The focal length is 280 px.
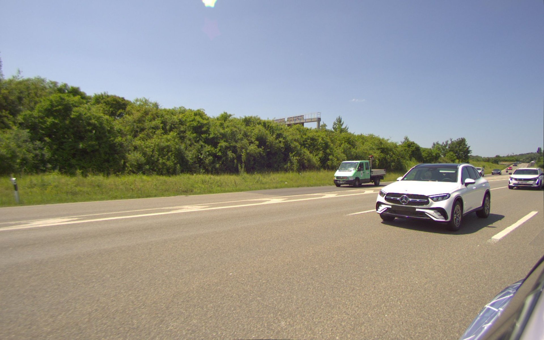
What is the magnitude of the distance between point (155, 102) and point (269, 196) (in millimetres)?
16532

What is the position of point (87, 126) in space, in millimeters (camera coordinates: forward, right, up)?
(18071, -11582, 2470)

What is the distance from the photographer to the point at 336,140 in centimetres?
4136

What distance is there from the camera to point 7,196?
11.1 metres

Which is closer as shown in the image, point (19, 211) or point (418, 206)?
point (418, 206)

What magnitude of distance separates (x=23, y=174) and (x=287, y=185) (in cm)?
1579

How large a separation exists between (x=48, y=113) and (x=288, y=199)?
16.0 m

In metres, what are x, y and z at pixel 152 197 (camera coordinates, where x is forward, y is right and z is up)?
(13.81, -5.71, -1.44)

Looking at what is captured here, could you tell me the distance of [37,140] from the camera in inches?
721

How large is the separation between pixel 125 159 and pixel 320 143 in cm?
2259

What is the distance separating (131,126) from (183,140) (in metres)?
4.15

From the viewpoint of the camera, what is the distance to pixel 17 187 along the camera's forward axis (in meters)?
13.4

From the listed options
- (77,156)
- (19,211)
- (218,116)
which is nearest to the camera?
(19,211)

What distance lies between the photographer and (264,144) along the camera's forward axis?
28.8 meters

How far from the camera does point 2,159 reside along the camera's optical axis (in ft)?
48.8

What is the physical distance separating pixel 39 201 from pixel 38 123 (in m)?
9.64

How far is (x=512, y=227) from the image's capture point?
704 cm

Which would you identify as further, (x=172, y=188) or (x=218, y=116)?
(x=218, y=116)

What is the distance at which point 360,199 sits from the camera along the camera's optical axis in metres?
13.0

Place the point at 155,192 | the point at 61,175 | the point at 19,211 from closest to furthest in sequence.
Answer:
1. the point at 19,211
2. the point at 155,192
3. the point at 61,175

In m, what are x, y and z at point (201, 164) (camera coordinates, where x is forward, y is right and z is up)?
(23.90, -5.68, 0.22)

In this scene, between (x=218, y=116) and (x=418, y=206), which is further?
(x=218, y=116)

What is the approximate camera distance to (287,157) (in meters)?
30.6
